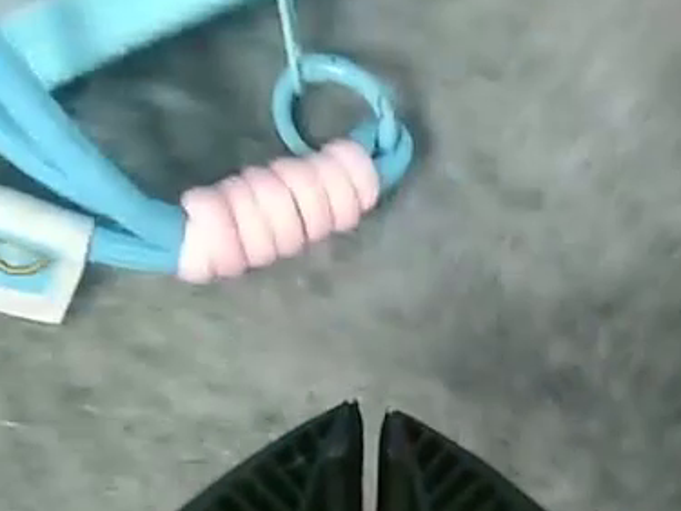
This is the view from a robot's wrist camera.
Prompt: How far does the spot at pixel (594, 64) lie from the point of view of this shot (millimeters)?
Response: Roughly 151 millimeters

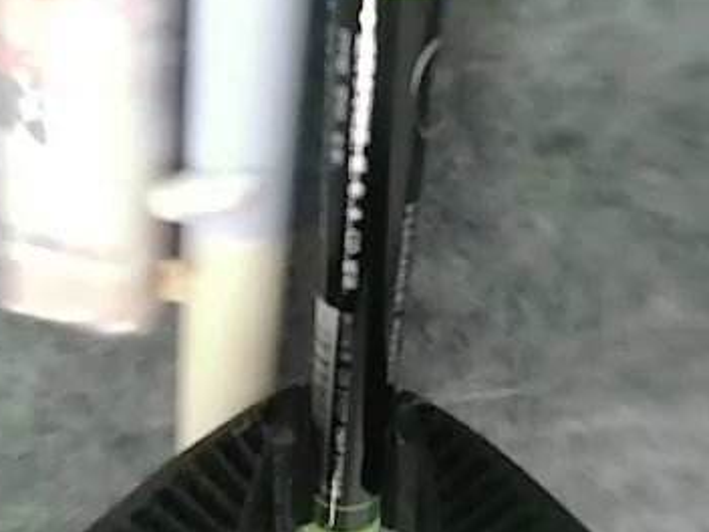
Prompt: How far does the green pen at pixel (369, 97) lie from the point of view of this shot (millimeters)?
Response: Roughly 89 millimeters

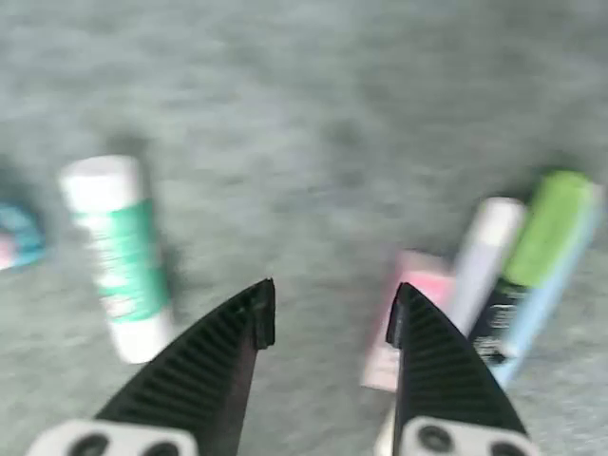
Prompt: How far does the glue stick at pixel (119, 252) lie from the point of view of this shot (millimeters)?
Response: Roughly 155 millimeters

